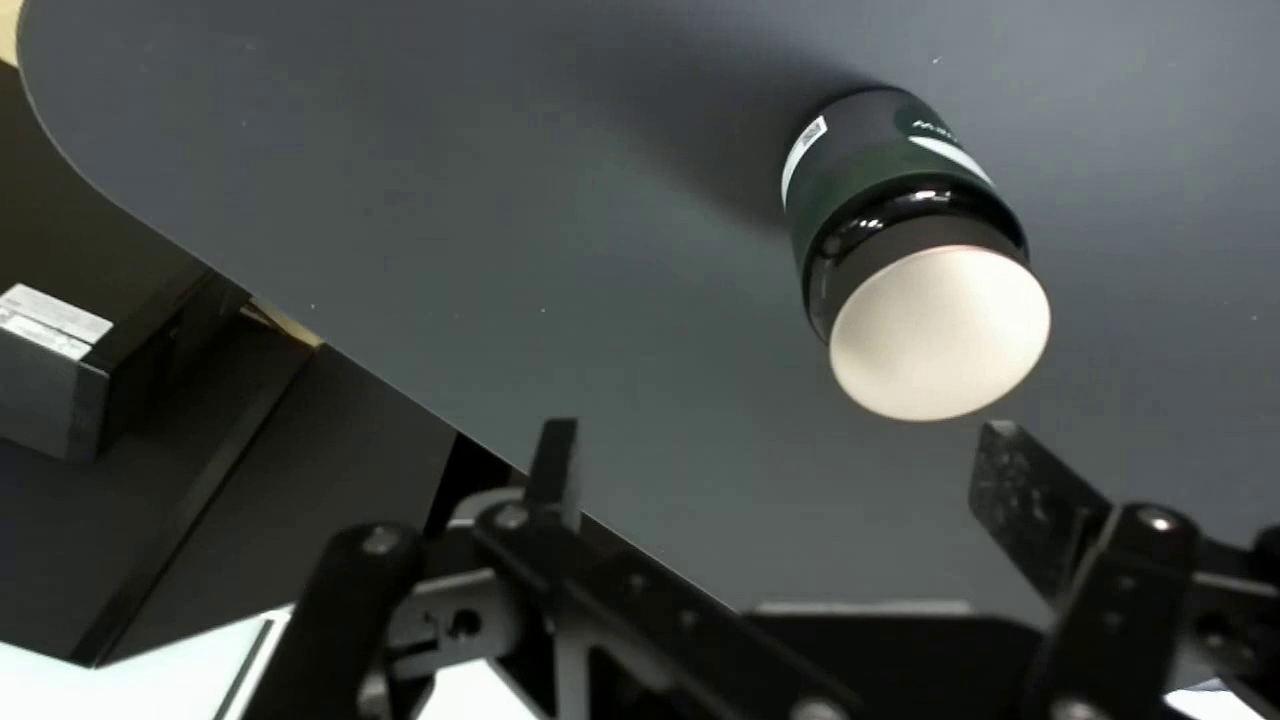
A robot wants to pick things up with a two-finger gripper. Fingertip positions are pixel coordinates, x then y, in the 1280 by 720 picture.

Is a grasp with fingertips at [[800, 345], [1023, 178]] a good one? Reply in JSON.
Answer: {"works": true}

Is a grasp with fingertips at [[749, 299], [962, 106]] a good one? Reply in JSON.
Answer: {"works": false, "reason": "slips"}

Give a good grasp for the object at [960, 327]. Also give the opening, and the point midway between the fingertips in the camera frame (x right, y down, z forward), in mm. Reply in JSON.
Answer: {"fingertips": [[776, 332], [1063, 208]], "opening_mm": 84, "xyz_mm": [77, -26, 212]}

